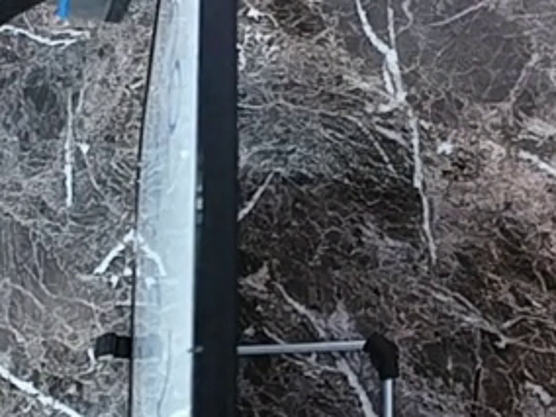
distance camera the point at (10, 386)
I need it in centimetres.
Roughly 41.1 centimeters from the viewpoint.
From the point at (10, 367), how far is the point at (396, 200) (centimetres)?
~27.2 centimeters
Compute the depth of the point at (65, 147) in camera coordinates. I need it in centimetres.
It's 45.0 centimeters away.
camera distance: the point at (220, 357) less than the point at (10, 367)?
Yes
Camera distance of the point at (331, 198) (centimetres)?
Estimated at 37.1 centimeters.
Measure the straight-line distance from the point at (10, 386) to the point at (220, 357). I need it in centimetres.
It comes to 37.8 centimeters.
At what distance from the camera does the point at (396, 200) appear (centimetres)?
35.8 centimeters.
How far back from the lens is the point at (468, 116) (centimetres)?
Close to 35.6 centimeters.
